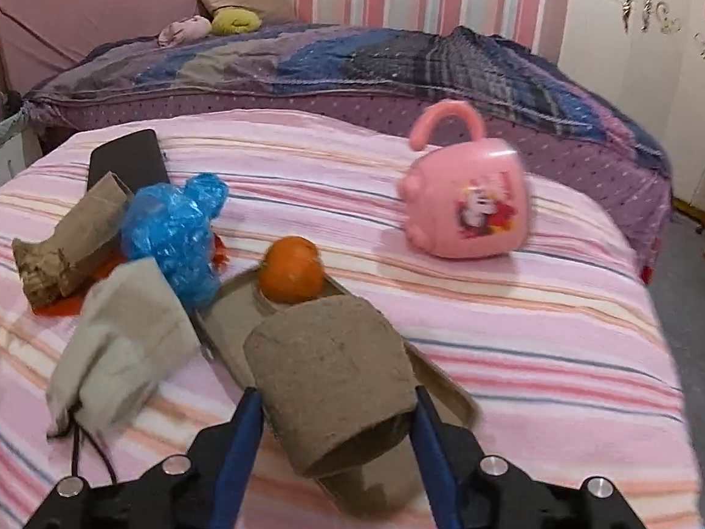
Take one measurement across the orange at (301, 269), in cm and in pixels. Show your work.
Real size ≈ 3.4 cm
Edge pixels: (261, 269), (323, 269)
Size in pixels = 323 − 261 = 62 px
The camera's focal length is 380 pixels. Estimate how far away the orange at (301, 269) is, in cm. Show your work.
Distance from the camera = focal length × real size ÷ size in pixels = 380 × 3.4 ÷ 62 = 20.8 cm
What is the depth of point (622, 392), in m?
0.154
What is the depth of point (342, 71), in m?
0.730
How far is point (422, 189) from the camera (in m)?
0.210
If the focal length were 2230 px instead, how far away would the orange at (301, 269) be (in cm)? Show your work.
Distance from the camera = focal length × real size ÷ size in pixels = 2230 × 3.4 ÷ 62 = 122.3 cm
